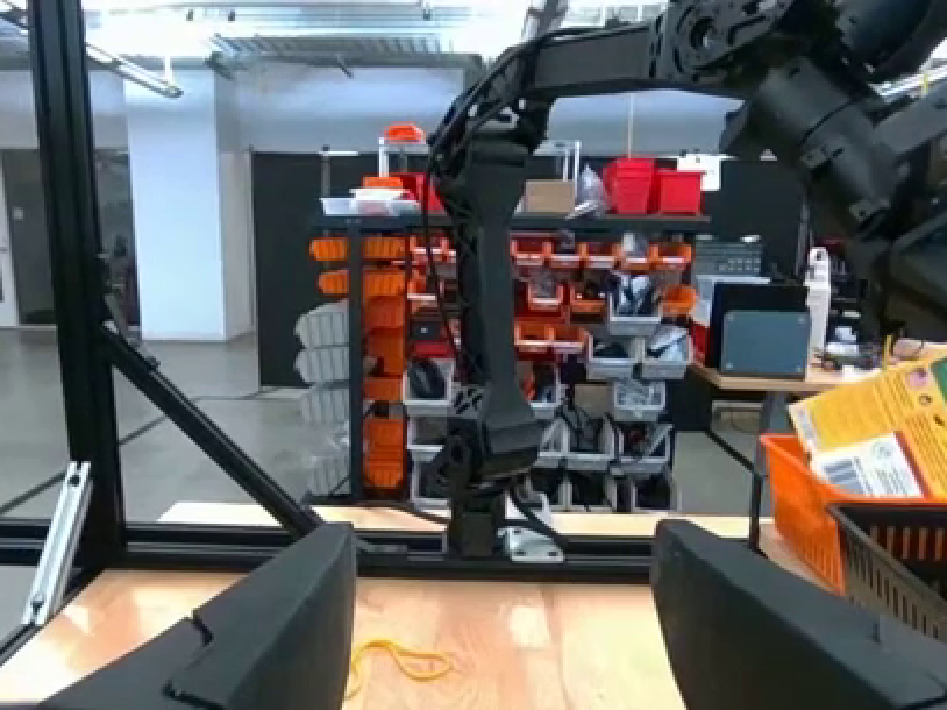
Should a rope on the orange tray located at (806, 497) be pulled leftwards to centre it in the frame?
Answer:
yes
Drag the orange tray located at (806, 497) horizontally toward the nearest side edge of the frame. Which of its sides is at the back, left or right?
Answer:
left
